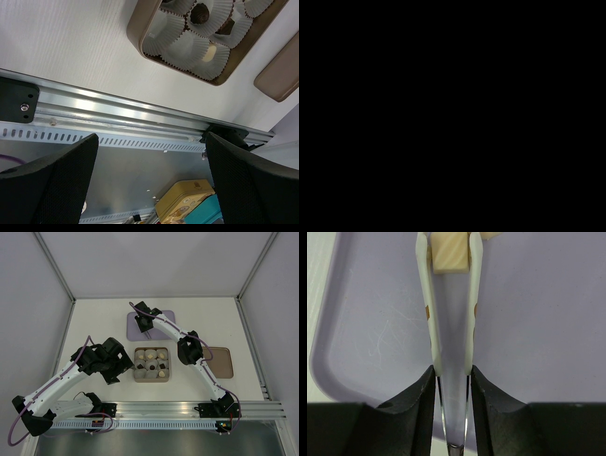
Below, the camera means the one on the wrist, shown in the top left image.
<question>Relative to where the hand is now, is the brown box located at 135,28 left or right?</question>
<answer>left</answer>
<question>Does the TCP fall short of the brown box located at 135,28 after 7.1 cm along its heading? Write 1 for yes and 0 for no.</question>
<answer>1</answer>
